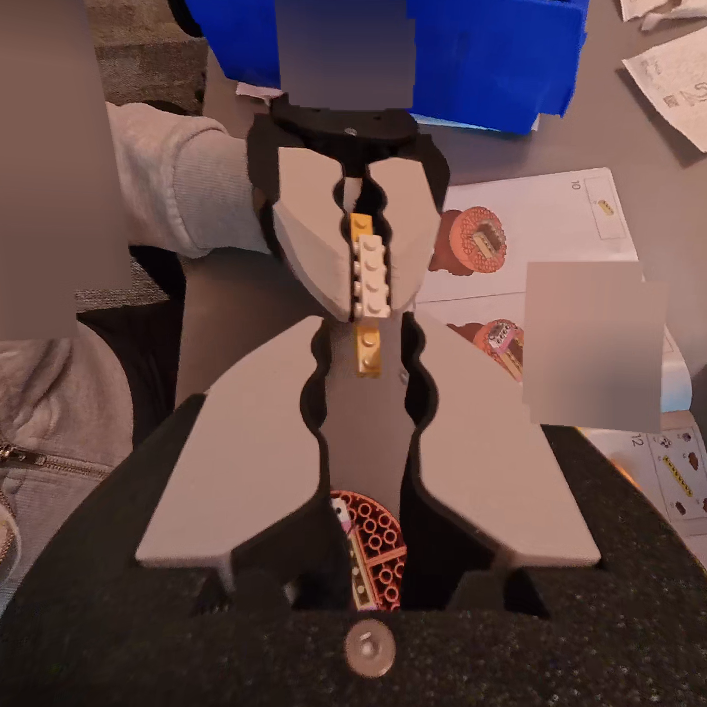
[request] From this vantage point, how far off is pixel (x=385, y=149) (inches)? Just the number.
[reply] 7.9
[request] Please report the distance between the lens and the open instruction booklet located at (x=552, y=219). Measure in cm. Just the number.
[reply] 32.0
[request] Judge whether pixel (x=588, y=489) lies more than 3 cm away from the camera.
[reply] Yes
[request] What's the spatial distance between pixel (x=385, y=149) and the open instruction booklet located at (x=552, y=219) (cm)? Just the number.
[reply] 18.2
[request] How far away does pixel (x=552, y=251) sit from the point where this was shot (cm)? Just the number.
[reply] 31.2
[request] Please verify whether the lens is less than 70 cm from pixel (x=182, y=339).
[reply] Yes
